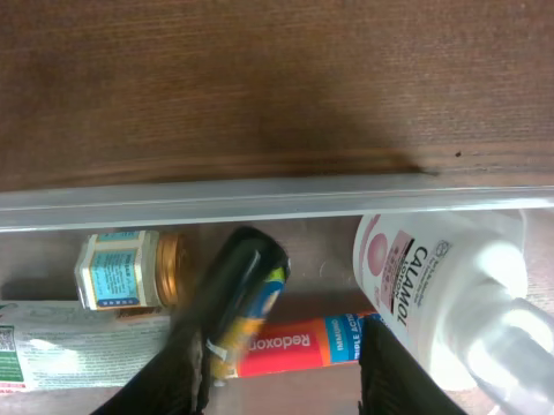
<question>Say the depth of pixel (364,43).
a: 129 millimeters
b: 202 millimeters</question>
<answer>b</answer>
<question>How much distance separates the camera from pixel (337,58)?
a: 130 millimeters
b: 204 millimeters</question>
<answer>b</answer>
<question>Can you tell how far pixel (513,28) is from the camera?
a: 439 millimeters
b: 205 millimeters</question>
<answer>b</answer>
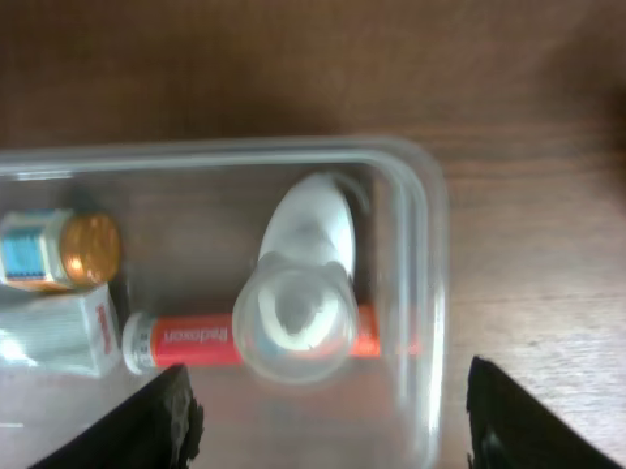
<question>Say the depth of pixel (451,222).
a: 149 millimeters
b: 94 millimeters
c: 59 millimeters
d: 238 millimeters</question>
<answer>d</answer>
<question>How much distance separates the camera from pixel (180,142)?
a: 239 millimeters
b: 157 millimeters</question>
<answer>a</answer>
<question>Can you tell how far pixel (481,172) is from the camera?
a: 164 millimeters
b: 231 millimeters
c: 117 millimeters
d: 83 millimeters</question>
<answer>b</answer>
